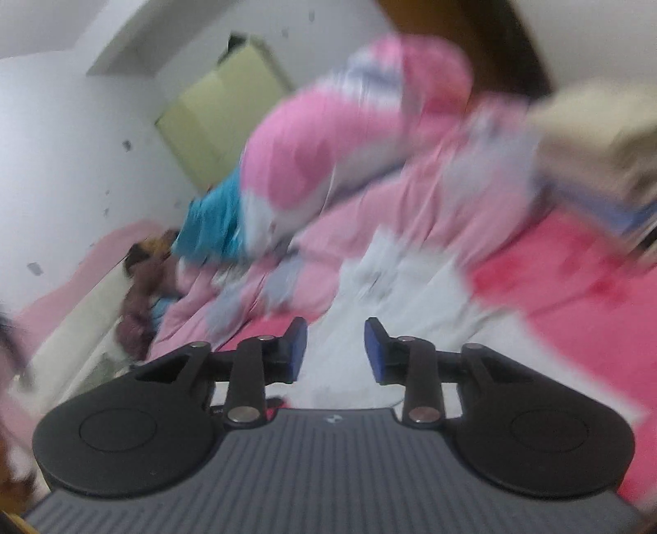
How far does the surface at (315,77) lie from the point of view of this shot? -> 2031 millimeters
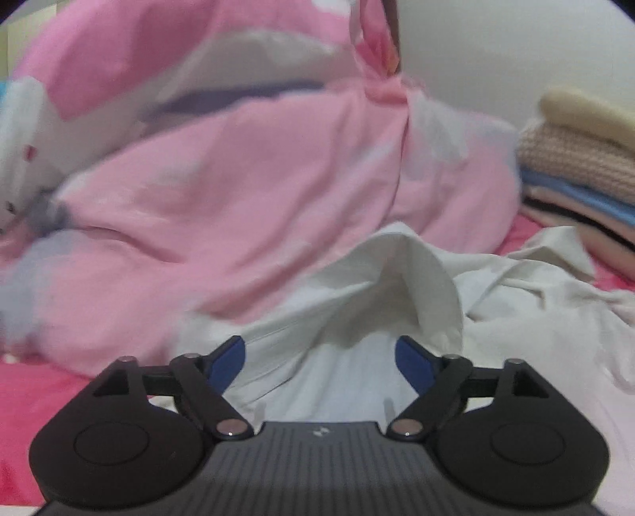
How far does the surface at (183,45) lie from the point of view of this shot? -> 245 millimeters
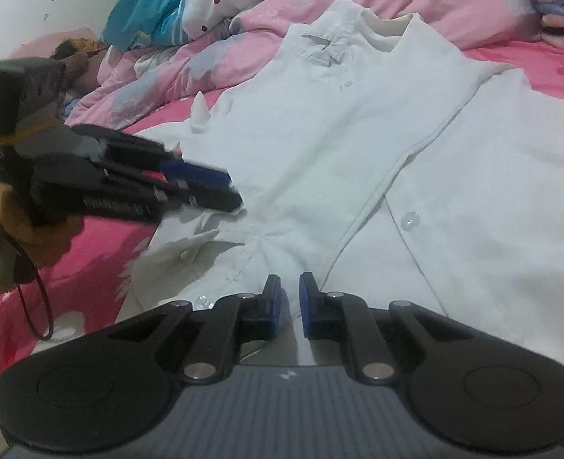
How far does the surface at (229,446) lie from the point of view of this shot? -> 40 millimeters
